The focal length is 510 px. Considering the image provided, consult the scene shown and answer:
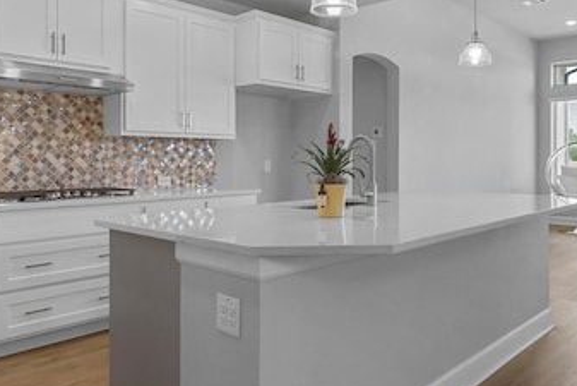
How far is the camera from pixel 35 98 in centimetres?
380

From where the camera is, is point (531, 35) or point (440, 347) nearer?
point (440, 347)

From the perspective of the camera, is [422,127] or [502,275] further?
[422,127]

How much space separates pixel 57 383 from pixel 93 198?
116 cm

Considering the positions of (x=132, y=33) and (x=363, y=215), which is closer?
(x=363, y=215)

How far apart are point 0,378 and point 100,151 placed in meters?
1.76

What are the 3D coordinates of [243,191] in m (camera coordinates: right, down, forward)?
(-0.36, -0.02, 4.39)

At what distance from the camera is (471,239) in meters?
2.56

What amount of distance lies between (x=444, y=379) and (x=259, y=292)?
1.27 metres

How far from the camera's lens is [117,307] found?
2.31 meters

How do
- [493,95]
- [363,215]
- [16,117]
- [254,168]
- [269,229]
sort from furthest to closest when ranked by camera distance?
1. [493,95]
2. [254,168]
3. [16,117]
4. [363,215]
5. [269,229]

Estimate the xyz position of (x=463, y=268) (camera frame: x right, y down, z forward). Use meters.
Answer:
(0.89, 0.38, 2.50)

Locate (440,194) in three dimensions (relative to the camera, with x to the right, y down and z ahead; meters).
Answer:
(1.07, 0.01, 3.46)

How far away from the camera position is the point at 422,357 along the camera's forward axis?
89.0 inches

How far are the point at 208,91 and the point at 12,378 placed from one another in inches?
95.0

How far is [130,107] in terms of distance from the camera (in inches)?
153

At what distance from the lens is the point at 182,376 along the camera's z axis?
1938 millimetres

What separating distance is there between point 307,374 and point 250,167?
11.2 ft

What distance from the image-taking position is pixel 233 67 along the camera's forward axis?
446 centimetres

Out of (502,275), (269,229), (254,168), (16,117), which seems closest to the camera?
(269,229)

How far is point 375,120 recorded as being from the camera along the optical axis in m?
6.57

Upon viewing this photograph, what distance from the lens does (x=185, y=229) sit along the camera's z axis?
1.89 meters

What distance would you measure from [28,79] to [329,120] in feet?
8.48
